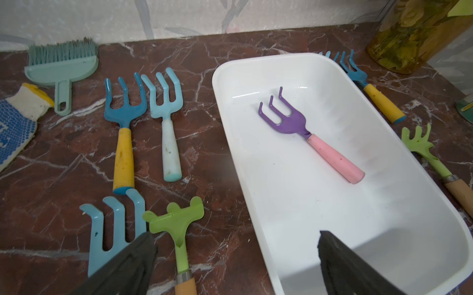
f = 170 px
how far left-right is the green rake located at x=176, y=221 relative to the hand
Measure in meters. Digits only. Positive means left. 0.078
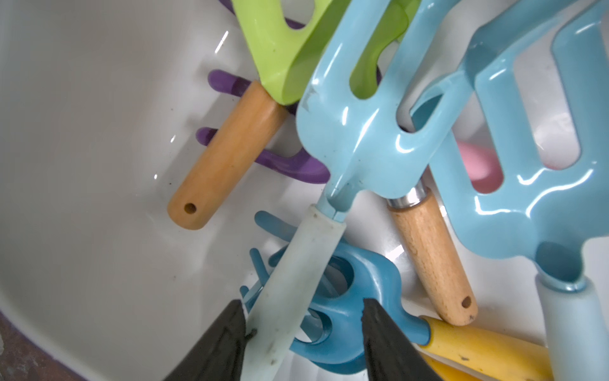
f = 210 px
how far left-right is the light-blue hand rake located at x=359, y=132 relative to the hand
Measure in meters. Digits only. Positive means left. -0.023
